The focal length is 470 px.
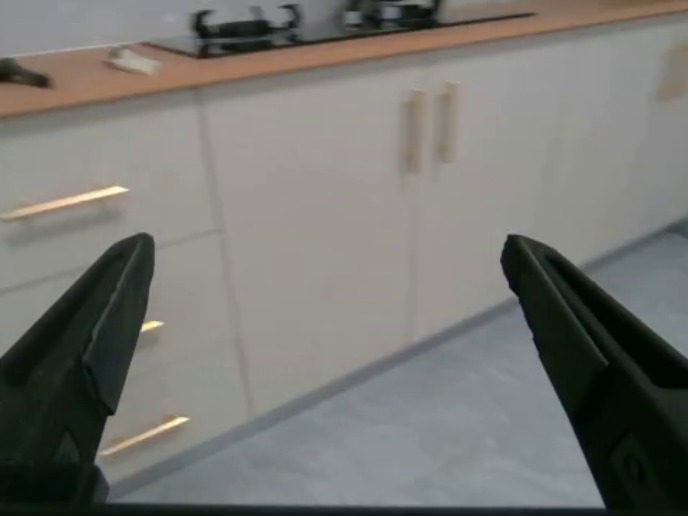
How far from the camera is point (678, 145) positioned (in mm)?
1641

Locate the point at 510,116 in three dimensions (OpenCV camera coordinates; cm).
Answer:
(36.3, -31.1, 106.2)

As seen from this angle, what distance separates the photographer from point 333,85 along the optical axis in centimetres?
77.5

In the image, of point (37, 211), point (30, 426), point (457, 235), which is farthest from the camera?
point (457, 235)

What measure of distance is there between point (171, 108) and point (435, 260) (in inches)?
29.21

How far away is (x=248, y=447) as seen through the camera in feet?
3.334

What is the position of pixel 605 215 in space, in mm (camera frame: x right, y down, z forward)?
(843, -138, 1599)

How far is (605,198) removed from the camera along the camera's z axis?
5.039ft

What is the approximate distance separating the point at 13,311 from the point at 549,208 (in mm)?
1302

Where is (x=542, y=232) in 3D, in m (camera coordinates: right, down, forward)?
(0.568, -0.073, 1.409)

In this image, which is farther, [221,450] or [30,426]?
[221,450]

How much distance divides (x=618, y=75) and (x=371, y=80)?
2.522 feet

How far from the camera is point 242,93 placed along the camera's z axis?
2.274 ft

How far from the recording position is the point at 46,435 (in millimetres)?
70

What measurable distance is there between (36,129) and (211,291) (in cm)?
38.3

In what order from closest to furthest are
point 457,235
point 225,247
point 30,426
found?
point 30,426
point 225,247
point 457,235

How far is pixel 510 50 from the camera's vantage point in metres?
0.960

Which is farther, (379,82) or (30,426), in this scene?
(379,82)

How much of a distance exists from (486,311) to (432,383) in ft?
1.124

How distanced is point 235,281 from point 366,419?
0.484 m

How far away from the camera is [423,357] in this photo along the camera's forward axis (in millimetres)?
1266

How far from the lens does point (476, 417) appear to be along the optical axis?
1.117 meters

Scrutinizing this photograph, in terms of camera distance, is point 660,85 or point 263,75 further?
point 660,85
